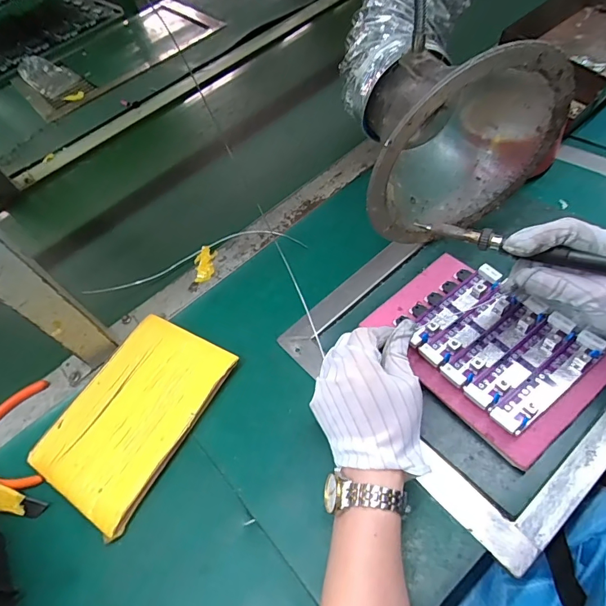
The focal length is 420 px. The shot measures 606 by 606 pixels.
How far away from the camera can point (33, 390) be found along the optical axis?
19.19 inches

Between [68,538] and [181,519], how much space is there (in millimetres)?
110

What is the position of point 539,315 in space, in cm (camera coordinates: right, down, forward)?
(22.7, 1.2, 40.5)

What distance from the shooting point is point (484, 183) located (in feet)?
1.61

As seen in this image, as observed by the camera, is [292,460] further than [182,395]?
No

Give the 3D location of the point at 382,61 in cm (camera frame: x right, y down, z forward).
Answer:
(8.4, -25.8, 44.8)

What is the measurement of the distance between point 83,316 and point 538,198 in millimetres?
544

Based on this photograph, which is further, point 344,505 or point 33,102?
point 33,102

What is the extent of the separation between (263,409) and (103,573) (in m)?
0.19

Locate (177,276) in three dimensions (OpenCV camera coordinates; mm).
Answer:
(-166, -35, 558)

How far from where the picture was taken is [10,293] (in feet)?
1.23

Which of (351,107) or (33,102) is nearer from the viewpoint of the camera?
(351,107)

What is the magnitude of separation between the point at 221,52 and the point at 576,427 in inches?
36.55

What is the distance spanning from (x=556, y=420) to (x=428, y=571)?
0.539 feet

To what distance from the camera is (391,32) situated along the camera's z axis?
45.9 centimetres

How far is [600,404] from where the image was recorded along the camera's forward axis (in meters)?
0.37

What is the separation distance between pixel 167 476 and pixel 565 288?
390 millimetres

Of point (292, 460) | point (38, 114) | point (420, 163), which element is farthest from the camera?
point (38, 114)

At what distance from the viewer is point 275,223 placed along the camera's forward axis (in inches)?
22.69

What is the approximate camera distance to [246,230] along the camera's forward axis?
57.7cm

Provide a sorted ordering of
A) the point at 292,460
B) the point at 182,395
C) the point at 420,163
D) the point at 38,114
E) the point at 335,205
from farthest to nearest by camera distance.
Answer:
1. the point at 38,114
2. the point at 335,205
3. the point at 420,163
4. the point at 182,395
5. the point at 292,460

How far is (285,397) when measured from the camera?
43.0 cm

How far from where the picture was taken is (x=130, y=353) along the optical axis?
47.8cm
